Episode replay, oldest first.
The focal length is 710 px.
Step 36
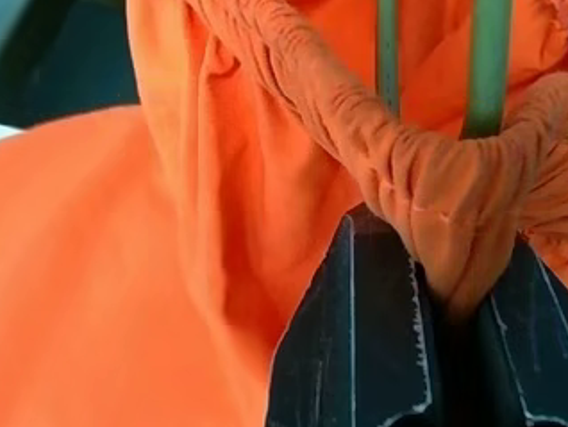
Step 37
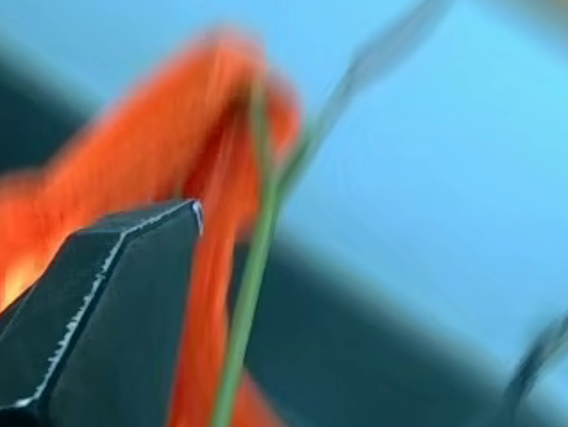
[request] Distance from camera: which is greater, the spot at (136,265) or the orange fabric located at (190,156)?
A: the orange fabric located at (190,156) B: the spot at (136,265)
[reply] A
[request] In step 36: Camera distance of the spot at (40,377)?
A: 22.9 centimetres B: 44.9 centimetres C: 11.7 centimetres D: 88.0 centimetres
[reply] A
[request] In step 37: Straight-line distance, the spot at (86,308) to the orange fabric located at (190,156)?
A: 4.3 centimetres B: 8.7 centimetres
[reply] B
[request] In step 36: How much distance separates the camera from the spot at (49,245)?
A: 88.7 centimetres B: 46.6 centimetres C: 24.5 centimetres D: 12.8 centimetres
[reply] C
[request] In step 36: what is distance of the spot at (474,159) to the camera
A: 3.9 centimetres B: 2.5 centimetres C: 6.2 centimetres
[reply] C
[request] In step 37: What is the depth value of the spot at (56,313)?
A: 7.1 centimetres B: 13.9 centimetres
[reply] A
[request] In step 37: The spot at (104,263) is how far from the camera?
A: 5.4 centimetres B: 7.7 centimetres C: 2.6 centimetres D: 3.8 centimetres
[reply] B
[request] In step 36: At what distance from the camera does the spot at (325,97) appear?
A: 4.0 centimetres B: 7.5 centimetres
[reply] B
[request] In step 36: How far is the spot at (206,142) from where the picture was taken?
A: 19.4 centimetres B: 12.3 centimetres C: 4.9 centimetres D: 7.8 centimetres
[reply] B
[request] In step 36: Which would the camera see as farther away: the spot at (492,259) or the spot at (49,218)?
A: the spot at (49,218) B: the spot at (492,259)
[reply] A
